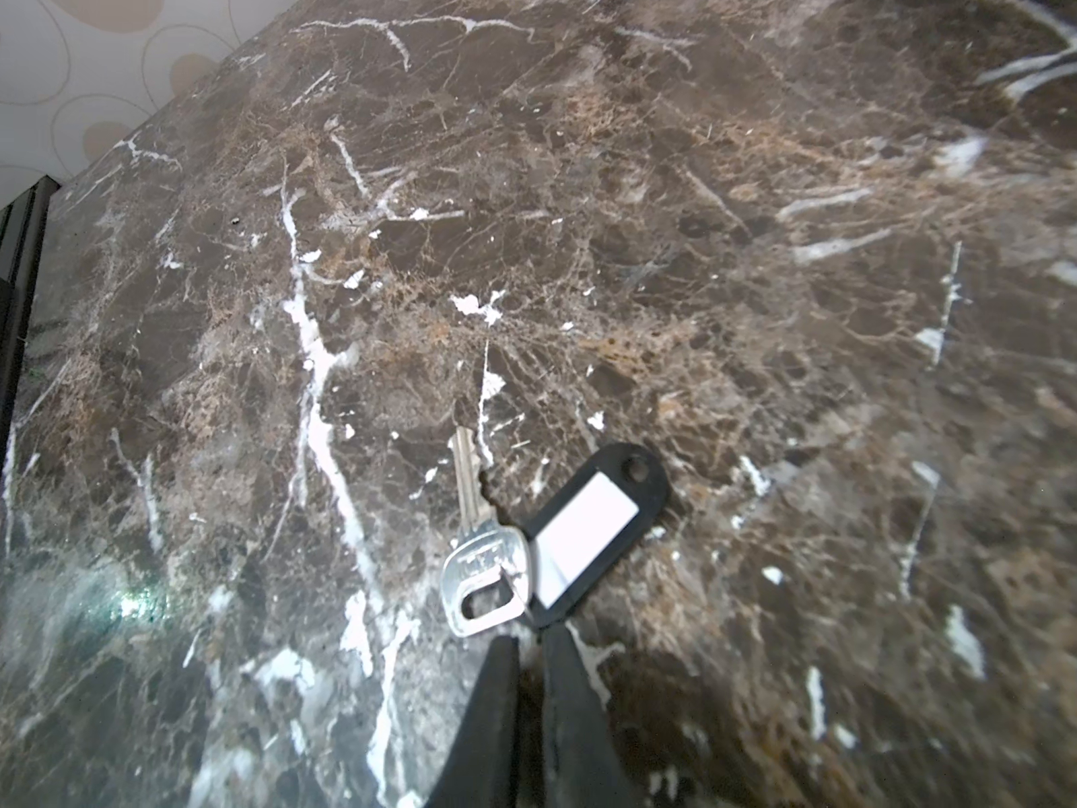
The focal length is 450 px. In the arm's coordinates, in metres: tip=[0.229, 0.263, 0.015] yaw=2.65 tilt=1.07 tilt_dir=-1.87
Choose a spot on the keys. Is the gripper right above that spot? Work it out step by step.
Keys: at (492, 553)
Going straight down, the gripper lands at: (539, 661)
Gap right in the image ≈ -0.011 m
Gap up in the image ≈ 0.023 m
Image right, in the arm's axes = (cos(yaw), sin(yaw)) = (cos(2.65), sin(2.65)) = (-0.882, 0.472)
Image up, in the arm's axes = (-sin(yaw), cos(yaw)) = (-0.472, -0.882)
Move = gap right · image right + gap up · image up = -0.011 · (-0.882, 0.472) + 0.023 · (-0.472, -0.882) = (-0.001, -0.025) m
Target = tip + move = (0.229, 0.263) + (-0.001, -0.025) = (0.228, 0.238) m
Distance to move = √((-0.001)² + (-0.025)²) = 0.025 m
Lined up (within 0.02 m)? 0.025 ≥ 0.02, so no
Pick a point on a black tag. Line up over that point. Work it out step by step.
Black tag: at (643, 466)
Going straight down, the gripper lands at: (539, 661)
Gap right in the image ≈ 0.028 m
Gap up in the image ≈ 0.040 m
Image right, in the arm's axes = (cos(yaw), sin(yaw)) = (cos(2.65), sin(2.65)) = (-0.882, 0.472)
Image up, in the arm's axes = (-sin(yaw), cos(yaw)) = (-0.472, -0.882)
Move = gap right · image right + gap up · image up = 0.028 · (-0.882, 0.472) + 0.040 · (-0.472, -0.882) = (-0.044, -0.022) m
Target = tip + move = (0.229, 0.263) + (-0.044, -0.022) = (0.185, 0.241) m
Distance to move = √((-0.044)² + (-0.022)²) = 0.049 m
Lined up before the move (within 0.02 m)? 0.049 ≥ 0.02, so no
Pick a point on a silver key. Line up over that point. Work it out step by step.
Silver key: at (465, 469)
Going straight down, the gripper lands at: (539, 661)
Gap right in the image ≈ -0.022 m
Gap up in the image ≈ 0.046 m
Image right, in the arm's axes = (cos(yaw), sin(yaw)) = (cos(2.65), sin(2.65)) = (-0.882, 0.472)
Image up, in the arm's axes = (-sin(yaw), cos(yaw)) = (-0.472, -0.882)
Move = gap right · image right + gap up · image up = -0.022 · (-0.882, 0.472) + 0.046 · (-0.472, -0.882) = (-0.002, -0.051) m
Target = tip + move = (0.229, 0.263) + (-0.002, -0.051) = (0.227, 0.212) m
Distance to move = √((-0.002)² + (-0.051)²) = 0.051 m
Lined up before the move (within 0.02 m)? 0.051 ≥ 0.02, so no
